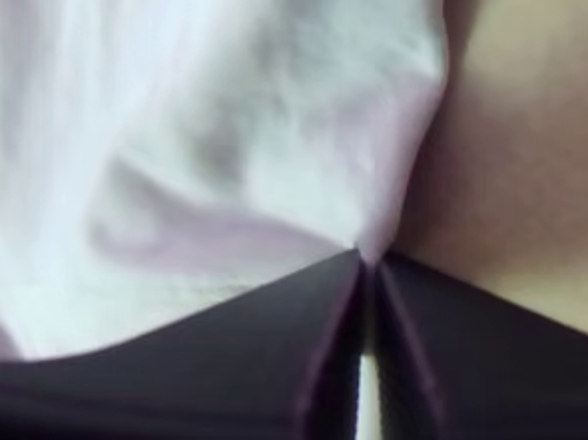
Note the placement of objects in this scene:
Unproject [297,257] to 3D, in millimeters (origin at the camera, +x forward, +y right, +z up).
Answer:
(121, 1, -7)

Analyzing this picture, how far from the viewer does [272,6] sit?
10.4 centimetres

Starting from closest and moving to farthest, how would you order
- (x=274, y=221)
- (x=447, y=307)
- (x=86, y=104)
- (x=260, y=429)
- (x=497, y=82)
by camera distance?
1. (x=260, y=429)
2. (x=447, y=307)
3. (x=497, y=82)
4. (x=274, y=221)
5. (x=86, y=104)

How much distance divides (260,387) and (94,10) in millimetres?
107

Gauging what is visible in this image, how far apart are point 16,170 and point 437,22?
0.372ft

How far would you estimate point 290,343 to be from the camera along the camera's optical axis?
0.067 metres

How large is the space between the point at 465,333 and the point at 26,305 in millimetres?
147

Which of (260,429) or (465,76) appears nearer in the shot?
(260,429)

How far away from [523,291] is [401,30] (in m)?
0.046

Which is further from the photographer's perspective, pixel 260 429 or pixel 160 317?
pixel 160 317

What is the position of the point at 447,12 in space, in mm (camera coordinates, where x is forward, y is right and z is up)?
(97, 23, 31)

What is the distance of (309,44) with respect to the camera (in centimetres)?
10.5

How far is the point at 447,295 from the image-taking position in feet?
0.265

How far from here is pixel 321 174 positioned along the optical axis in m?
0.111

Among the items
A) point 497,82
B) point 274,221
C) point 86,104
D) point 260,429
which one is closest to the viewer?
point 260,429

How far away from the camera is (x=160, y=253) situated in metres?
0.140

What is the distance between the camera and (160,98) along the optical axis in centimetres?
12.4

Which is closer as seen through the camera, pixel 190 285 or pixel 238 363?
pixel 238 363

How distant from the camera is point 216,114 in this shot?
11.7 centimetres

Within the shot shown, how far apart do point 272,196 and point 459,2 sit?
0.151 ft

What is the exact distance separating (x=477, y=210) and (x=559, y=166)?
0.015 meters

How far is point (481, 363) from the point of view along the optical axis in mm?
58

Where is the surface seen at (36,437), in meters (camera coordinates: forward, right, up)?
(0.042, -0.017, -0.015)
